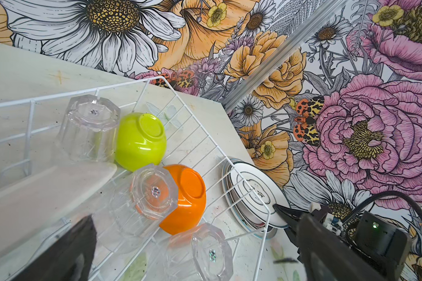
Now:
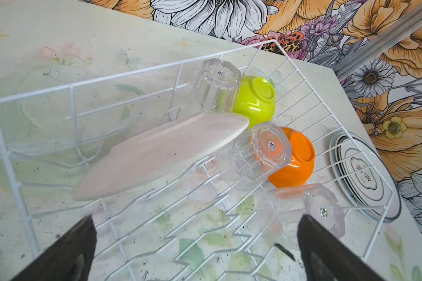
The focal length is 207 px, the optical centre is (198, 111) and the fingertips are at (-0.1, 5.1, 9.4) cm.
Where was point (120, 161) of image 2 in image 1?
out of view
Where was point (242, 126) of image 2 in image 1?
[101, 181]
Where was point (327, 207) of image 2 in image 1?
[215, 248]
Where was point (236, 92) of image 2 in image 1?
[116, 132]
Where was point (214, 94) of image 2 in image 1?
[84, 137]
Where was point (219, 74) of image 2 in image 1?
[92, 113]
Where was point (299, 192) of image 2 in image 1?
[188, 239]
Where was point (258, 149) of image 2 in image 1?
[139, 200]
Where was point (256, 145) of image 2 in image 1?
[136, 195]
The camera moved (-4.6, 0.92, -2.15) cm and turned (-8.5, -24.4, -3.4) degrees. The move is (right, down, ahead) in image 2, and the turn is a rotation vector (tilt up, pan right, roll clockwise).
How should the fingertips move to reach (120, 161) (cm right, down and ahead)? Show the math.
Match in image 1: out of view, so can't triangulate
Depth: about 17.3 cm
Right of the camera: about -6.5 cm
Down from the camera: about 3.9 cm
From the fingertips = (right, down, depth) - fingertips = (-6.5, 3.9, 17.3) - (-0.1, 5.1, 9.4) = (-6.4, -1.2, 7.9) cm
Would the fingertips close on that exact spot? no
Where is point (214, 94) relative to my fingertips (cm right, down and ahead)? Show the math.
Match in image 1: (84, 137)
Lens distortion: small
Without the rotation = (84, 137) rotated by (8.5, 24.4, 3.4) degrees = (182, 101)
Shift in x = 182 - 214 = -32 px
Pixels from centre = 182 - 198 = -16 px
Depth = (focal length * move right - pixels from centre * move ahead) / shift = (207 * (-4.6) - (-16) * (-2.15)) / (-32) = (-952.2 - 34.4) / (-32) = -986.6 / (-32) = 30.8 cm
Right of the camera = (x - centre x) * depth / focal length = (214 - 198) * 30.8 / 207 = 2.4 cm
Down from the camera = (y - centre y) * depth / focal length = (94 - 111) * 30.8 / 207 = -2.5 cm
From the fingertips = (right, down, depth) - fingertips = (2.4, -2.5, 30.8) - (-0.1, 5.1, 9.4) = (2.5, -7.6, 21.4) cm
Would the fingertips close on that exact spot? no
